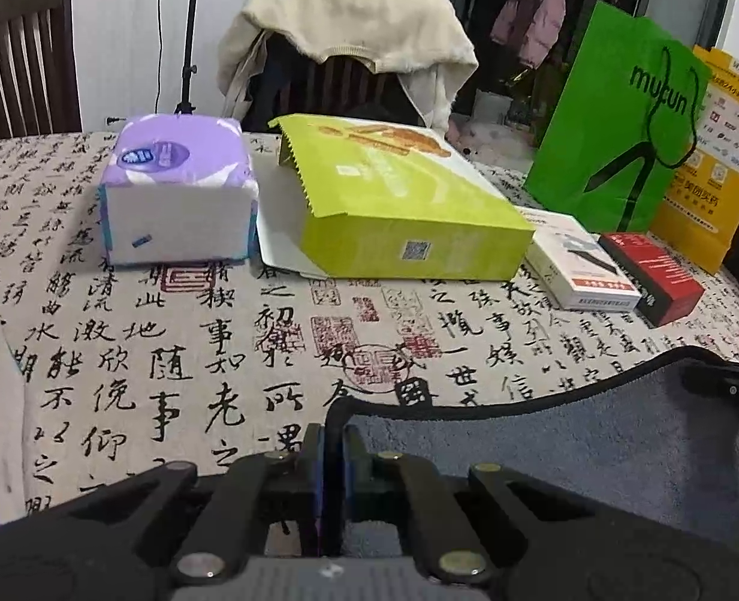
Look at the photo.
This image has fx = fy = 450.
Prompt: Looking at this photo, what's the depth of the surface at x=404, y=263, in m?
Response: 0.309 m

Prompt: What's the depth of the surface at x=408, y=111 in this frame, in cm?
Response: 121.8 cm

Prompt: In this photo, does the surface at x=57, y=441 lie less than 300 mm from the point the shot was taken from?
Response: yes

